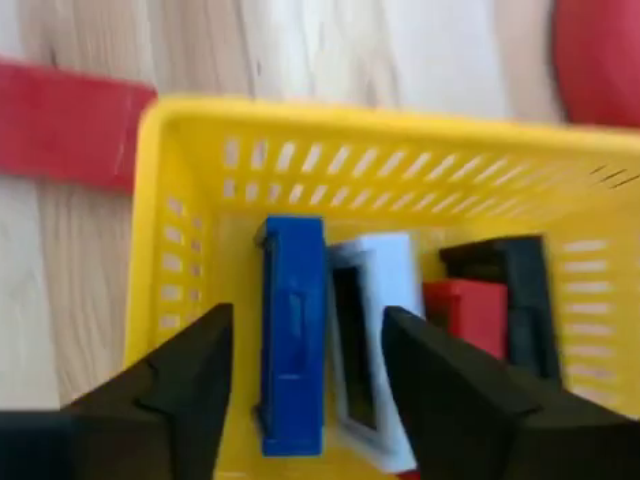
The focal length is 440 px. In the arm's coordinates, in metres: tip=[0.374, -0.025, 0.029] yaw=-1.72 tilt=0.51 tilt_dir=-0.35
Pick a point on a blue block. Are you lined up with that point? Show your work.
Blue block: pixel (289, 237)
Where the gripper would land: (310, 324)
Offset right in the image ≈ -0.006 m
Offset up in the image ≈ 0.020 m
Image right, in the arm's axes = (cos(yaw), sin(yaw)) = (cos(-1.72), sin(-1.72)) = (-0.149, -0.989)
Image up, in the arm's axes = (-sin(yaw), cos(yaw)) = (0.989, -0.149)
Move = offset right × image right + offset up × image up = -0.006 × (-0.149, -0.989) + 0.020 × (0.989, -0.149) = (0.021, 0.003) m
Target = tip + move = (0.374, -0.025) + (0.021, 0.003) = (0.395, -0.022) m
Distance to move = √(0.021² + 0.003²) = 0.021 m
Lined up (within 0.02 m)? 0.021 ≥ 0.02, so no
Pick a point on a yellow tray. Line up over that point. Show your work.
Yellow tray: pixel (456, 179)
Where the gripper would land: (310, 324)
Offset right in the image ≈ 0.042 m
Offset up in the image ≈ 0.040 m
Image right, in the arm's axes = (cos(yaw), sin(yaw)) = (cos(-1.72), sin(-1.72)) = (-0.149, -0.989)
Image up, in the arm's axes = (-sin(yaw), cos(yaw)) = (0.989, -0.149)
Move = offset right × image right + offset up × image up = 0.042 × (-0.149, -0.989) + 0.040 × (0.989, -0.149) = (0.033, -0.047) m
Target = tip + move = (0.374, -0.025) + (0.033, -0.047) = (0.407, -0.072) m
Distance to move = √(0.033² + (-0.047)²) = 0.057 m
Lined up before moving (within 0.02 m)? 0.057 ≥ 0.02, so no
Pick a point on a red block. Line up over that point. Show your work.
Red block: pixel (36, 122)
Where the gripper would land: (310, 324)
Offset right in the image ≈ -0.078 m
Offset up in the image ≈ 0.058 m
Image right, in the arm's axes = (cos(yaw), sin(yaw)) = (cos(-1.72), sin(-1.72)) = (-0.149, -0.989)
Image up, in the arm's axes = (-sin(yaw), cos(yaw)) = (0.989, -0.149)
Move = offset right × image right + offset up × image up = -0.078 × (-0.149, -0.989) + 0.058 × (0.989, -0.149) = (0.069, 0.069) m
Target = tip + move = (0.374, -0.025) + (0.069, 0.069) = (0.443, 0.044) m
Distance to move = √(0.069² + 0.069²) = 0.098 m
Lined up before moving (within 0.02 m)? 0.098 ≥ 0.02, so no
